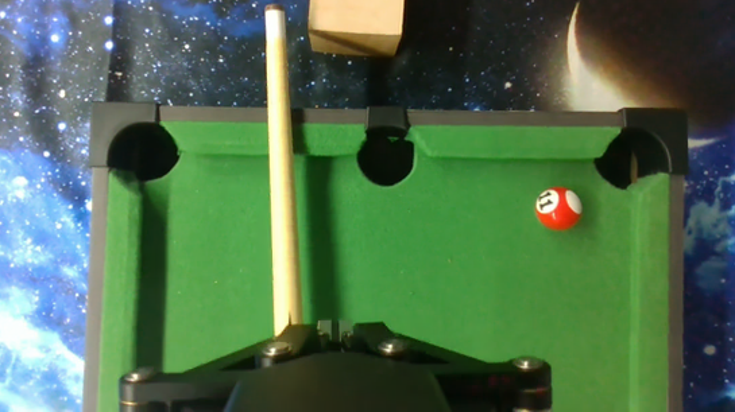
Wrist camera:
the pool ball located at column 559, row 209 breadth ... 2.5 cm.
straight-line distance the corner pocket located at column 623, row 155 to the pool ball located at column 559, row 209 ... 6.9 cm.
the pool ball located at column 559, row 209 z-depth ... 34.8 cm.
